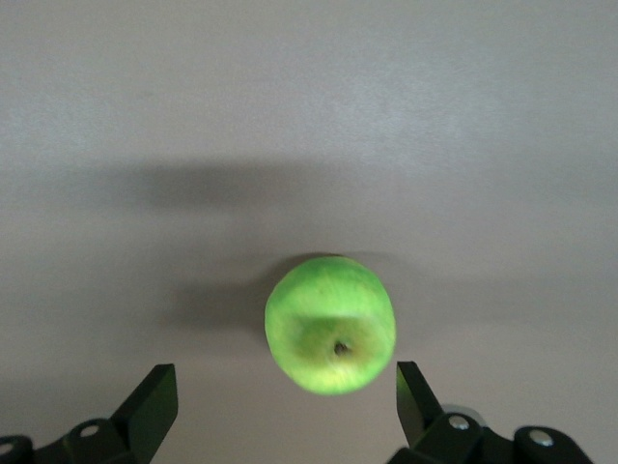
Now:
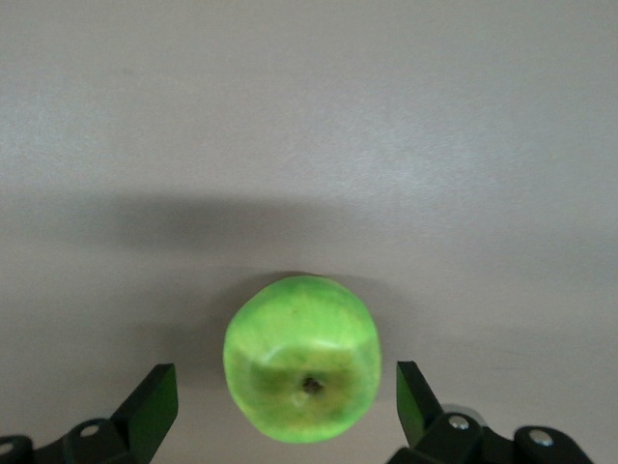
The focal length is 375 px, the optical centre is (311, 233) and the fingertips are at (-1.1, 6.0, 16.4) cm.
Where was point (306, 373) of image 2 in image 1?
[335, 339]
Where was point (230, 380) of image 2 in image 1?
[273, 350]
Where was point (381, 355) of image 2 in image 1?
[396, 319]
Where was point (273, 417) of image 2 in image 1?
[312, 375]
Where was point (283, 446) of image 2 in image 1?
[322, 398]
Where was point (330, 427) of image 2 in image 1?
[359, 380]
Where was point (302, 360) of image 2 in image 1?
[331, 329]
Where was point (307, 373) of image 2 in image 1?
[336, 339]
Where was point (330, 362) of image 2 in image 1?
[354, 329]
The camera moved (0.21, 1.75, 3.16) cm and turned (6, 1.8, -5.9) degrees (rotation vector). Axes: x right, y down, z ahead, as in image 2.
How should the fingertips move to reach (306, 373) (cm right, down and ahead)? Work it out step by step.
Match in image 1: (335, 339)
Lens distortion: small, but the shift is too small to rely on once the turn is undone
Depth ≈ 16.0 cm
Right of the camera = (x − centre x) × depth ÷ focal length = (306 − 311) × 16.0 ÷ 375 = -0.2 cm
Down from the camera = (y − centre y) × depth ÷ focal length = (373 − 233) × 16.0 ÷ 375 = 6.0 cm
From the fingertips = (right, down, depth) − fingertips = (-0.2, 6.0, 16.0) − (-1.1, 6.0, 16.4) = (0.9, 0.0, -0.4) cm
Would the fingertips close on that exact spot? yes
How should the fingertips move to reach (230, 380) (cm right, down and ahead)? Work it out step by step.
Match in image 1: (273, 350)
Lens distortion: small, but the shift is too small to rely on once the turn is undone
Depth ≈ 17.5 cm
Right of the camera = (x − centre x) × depth ÷ focal length = (230 − 311) × 17.5 ÷ 375 = -3.8 cm
Down from the camera = (y − centre y) × depth ÷ focal length = (380 − 233) × 17.5 ÷ 375 = 6.9 cm
From the fingertips = (right, down, depth) − fingertips = (-3.8, 6.9, 17.5) − (-1.1, 6.0, 16.4) = (-2.7, 0.9, 1.1) cm
Would the fingertips close on that exact spot? maybe
